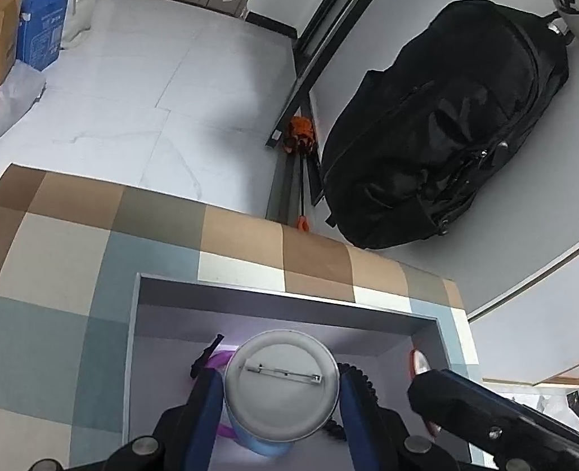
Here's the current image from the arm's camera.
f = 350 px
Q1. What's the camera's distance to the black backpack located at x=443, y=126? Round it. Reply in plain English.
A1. It's roughly 0.39 m from the lens.

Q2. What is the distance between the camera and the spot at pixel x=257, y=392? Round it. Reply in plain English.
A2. 0.11 m from the camera.

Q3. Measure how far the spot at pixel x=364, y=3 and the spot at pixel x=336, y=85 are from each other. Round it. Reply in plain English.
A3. My estimate is 0.42 m.

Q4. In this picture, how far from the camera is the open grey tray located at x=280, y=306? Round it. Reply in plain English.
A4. Roughly 0.17 m.

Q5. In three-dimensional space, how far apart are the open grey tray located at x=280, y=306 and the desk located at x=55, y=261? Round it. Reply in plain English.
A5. 0.14 m

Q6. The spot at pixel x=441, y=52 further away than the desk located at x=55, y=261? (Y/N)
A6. Y

